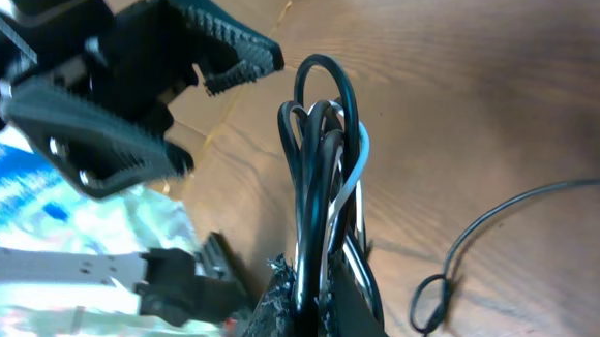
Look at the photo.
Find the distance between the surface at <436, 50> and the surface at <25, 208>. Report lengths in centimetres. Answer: 99.7
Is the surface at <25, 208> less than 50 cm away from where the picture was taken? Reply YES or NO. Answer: NO
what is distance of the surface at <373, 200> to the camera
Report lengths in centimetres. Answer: 41.7
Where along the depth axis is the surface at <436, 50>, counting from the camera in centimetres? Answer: 44.4
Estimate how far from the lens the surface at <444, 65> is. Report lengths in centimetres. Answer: 42.1
